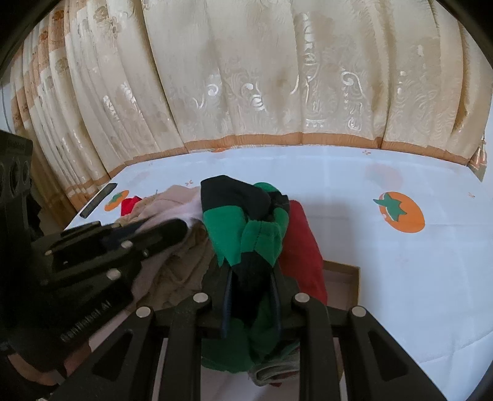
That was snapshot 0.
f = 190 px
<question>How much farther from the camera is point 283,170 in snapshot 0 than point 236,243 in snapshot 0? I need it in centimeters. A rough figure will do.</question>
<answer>Around 23cm.</answer>
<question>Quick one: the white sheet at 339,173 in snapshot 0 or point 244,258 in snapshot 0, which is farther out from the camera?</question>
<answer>The white sheet at 339,173 in snapshot 0.</answer>
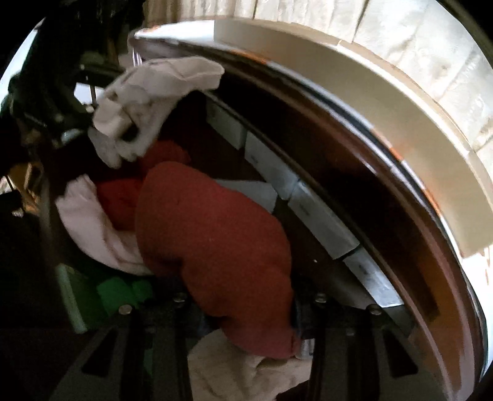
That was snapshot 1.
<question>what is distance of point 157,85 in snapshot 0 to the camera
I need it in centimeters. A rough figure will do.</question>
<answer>Around 36cm.</answer>
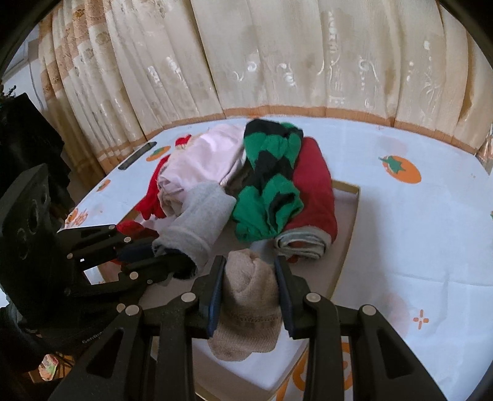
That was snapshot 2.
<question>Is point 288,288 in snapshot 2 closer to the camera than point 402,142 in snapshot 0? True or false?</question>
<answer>True.</answer>
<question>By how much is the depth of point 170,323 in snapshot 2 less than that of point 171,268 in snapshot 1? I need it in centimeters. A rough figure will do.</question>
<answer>3cm.</answer>
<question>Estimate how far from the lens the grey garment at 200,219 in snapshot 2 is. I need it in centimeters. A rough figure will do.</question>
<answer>Around 14cm.</answer>
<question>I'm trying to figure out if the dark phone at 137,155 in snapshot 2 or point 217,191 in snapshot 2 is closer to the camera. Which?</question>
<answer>Point 217,191 in snapshot 2.</answer>
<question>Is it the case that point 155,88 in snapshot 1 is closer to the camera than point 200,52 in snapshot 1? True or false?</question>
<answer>True.</answer>
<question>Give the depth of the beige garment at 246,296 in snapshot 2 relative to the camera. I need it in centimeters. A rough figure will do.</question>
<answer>Around 9cm.</answer>
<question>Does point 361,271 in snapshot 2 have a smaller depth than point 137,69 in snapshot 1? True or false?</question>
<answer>False.</answer>
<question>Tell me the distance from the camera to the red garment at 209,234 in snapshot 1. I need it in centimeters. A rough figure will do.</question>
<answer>Around 8cm.</answer>
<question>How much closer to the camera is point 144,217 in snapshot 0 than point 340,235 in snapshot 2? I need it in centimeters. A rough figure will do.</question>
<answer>4cm.</answer>
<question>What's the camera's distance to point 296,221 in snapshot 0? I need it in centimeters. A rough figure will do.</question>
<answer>Around 15cm.</answer>
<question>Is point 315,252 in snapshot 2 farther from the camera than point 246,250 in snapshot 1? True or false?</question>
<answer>True.</answer>
